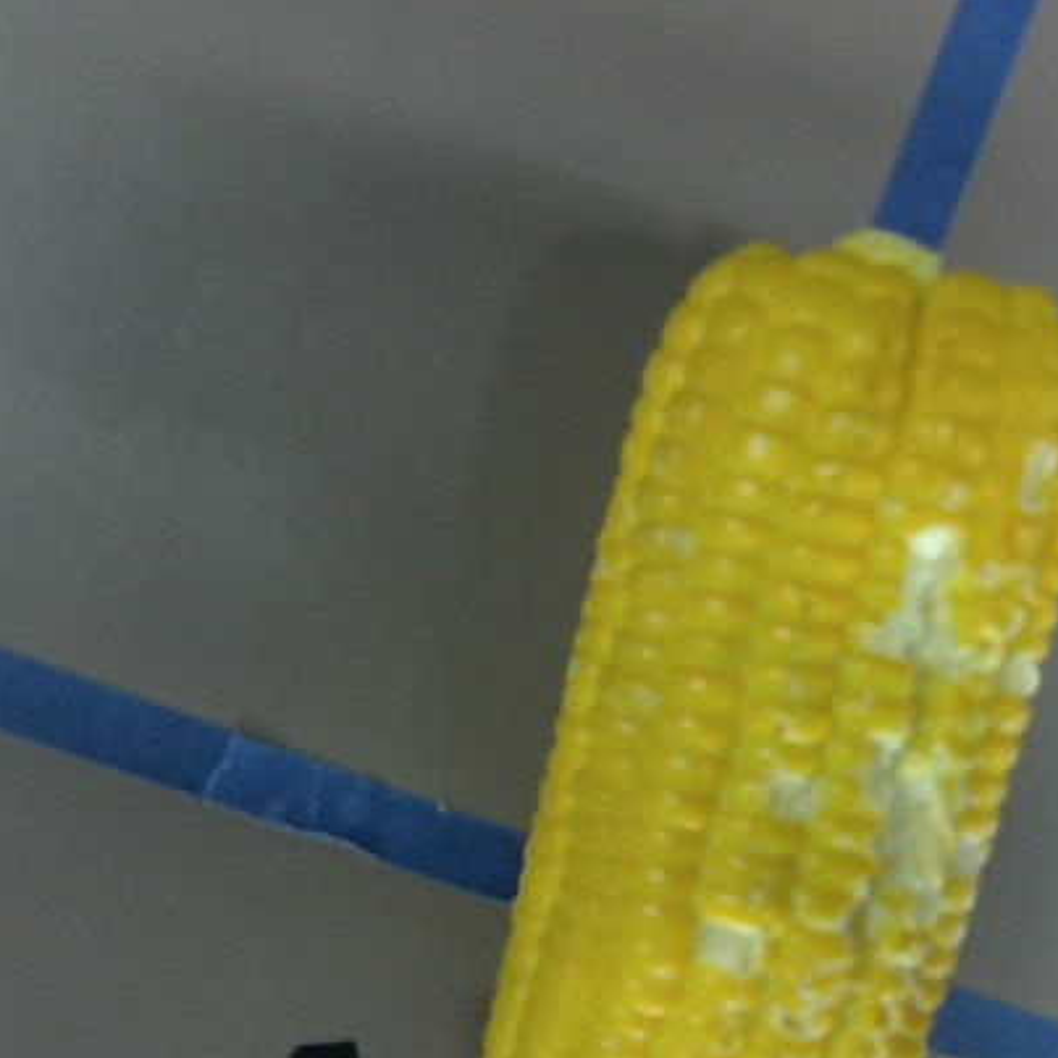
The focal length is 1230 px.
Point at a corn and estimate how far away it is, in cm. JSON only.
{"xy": [851, 497], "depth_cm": 12.1}
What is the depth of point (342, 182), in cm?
16.3
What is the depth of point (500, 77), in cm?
16.3
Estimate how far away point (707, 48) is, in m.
0.164
